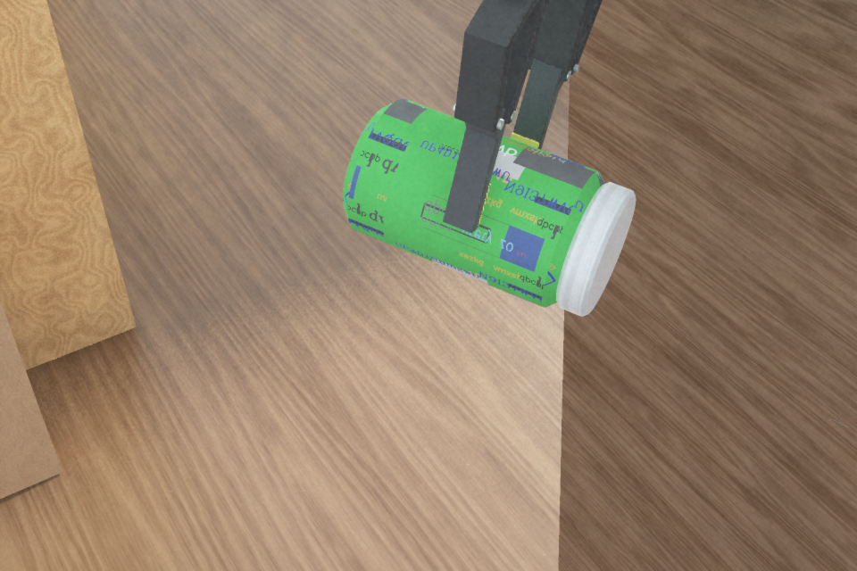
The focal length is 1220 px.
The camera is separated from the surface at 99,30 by 2733 millimetres.
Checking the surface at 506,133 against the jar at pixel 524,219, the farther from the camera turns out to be the surface at 506,133.
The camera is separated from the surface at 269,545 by 1583 millimetres.
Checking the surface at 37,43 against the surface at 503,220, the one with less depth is the surface at 503,220.
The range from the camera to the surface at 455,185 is 538 millimetres.
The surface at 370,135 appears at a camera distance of 567 millimetres.
